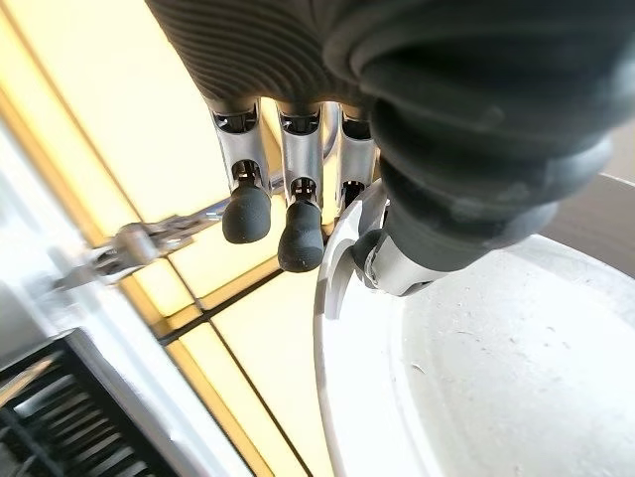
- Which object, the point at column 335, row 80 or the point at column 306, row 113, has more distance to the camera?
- the point at column 306, row 113
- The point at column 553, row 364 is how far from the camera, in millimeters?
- 162 mm
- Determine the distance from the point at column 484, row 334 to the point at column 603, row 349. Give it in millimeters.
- 71 mm
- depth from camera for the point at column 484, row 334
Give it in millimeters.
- 167 mm
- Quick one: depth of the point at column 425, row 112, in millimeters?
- 57 mm
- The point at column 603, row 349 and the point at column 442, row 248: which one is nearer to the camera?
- the point at column 442, row 248
